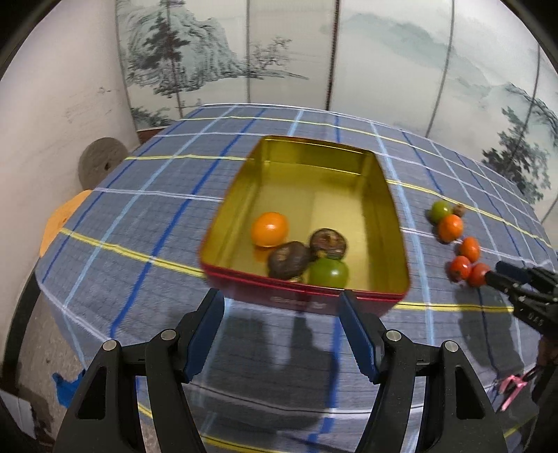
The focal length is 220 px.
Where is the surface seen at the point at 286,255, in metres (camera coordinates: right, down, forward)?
(0.006, 0.019, 0.192)

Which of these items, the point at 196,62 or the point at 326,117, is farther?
the point at 196,62

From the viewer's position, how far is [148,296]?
184mm

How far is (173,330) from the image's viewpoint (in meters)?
0.072

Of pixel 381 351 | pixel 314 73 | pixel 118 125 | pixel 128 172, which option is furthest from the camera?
pixel 118 125

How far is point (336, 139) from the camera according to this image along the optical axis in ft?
1.365

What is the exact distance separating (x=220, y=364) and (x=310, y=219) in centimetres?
18.8

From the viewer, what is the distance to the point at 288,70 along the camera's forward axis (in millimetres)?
799

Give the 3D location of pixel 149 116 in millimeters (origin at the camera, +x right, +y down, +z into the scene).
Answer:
(-974, -891, 1202)

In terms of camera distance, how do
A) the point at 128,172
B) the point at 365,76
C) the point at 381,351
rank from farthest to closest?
the point at 365,76, the point at 128,172, the point at 381,351

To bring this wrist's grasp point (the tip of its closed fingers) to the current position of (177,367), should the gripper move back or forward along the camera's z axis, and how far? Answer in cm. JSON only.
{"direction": "back", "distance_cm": 7.4}

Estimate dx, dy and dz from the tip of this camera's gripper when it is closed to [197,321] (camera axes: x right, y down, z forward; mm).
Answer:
(-34, 1, -51)

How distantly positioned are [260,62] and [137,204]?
1019 mm

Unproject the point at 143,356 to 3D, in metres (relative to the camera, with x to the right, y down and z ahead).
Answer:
(-0.052, 0.047, 0.060)

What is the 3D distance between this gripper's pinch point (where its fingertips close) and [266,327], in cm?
6.4

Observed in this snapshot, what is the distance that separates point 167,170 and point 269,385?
1.170 feet

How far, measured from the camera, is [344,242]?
8.21 inches

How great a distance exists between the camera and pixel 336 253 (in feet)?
0.657

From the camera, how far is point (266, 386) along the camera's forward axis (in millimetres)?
137

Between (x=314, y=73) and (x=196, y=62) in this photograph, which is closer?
(x=314, y=73)

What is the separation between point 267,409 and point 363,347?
4.39 inches

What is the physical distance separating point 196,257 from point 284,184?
159mm

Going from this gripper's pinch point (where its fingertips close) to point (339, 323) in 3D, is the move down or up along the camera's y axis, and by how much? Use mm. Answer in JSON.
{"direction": "down", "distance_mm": 45}

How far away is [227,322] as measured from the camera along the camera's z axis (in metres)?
0.175

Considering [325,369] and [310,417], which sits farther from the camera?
[325,369]

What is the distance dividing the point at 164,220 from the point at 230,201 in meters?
0.106

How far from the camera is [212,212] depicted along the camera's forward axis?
0.861 ft
